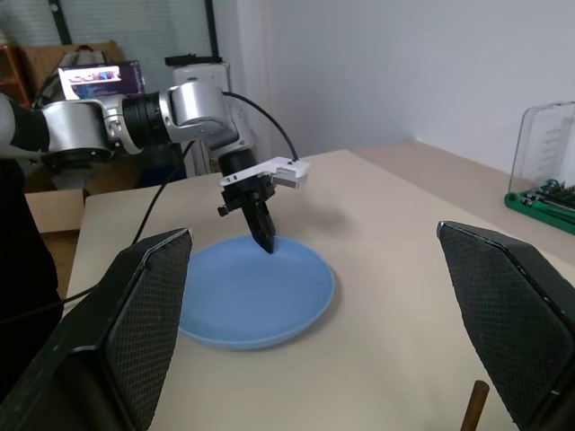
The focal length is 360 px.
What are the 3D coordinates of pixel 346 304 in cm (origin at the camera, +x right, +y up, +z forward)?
(7.0, -10.1, 39.5)

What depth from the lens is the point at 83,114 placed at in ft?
1.235

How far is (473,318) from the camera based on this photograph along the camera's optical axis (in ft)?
0.276

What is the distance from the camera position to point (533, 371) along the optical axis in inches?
2.55

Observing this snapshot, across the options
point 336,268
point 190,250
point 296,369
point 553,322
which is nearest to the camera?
point 553,322

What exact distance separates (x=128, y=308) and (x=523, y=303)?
73 millimetres

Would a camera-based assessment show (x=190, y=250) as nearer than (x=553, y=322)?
No

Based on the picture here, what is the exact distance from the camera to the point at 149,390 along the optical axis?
0.228 feet

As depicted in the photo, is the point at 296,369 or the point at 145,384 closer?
the point at 145,384

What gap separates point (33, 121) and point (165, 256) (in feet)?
1.195

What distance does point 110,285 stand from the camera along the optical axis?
66mm

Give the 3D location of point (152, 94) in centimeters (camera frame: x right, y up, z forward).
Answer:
(-14.7, 13.5, 39.7)

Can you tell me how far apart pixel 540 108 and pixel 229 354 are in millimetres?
596

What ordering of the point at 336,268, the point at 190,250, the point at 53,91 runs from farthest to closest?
the point at 53,91, the point at 336,268, the point at 190,250

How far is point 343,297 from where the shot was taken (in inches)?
15.95

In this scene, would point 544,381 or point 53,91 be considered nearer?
point 544,381

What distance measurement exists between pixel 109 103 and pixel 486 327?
419mm

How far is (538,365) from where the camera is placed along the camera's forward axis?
6.4 centimetres

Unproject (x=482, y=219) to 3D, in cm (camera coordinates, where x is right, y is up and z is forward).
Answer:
(30.9, -0.8, 54.8)

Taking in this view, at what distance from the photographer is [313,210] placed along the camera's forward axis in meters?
0.594

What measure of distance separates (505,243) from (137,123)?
0.391 meters

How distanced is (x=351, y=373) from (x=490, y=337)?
0.265 meters

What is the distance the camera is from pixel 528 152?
60.7cm
